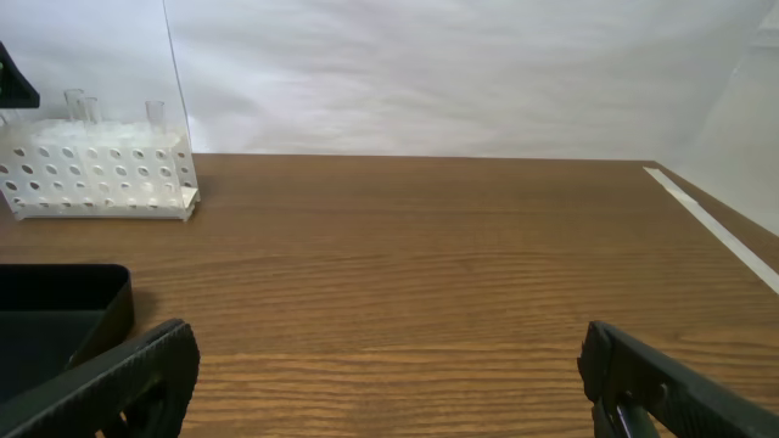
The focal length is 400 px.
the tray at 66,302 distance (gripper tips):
34 centimeters
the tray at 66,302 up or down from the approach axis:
down
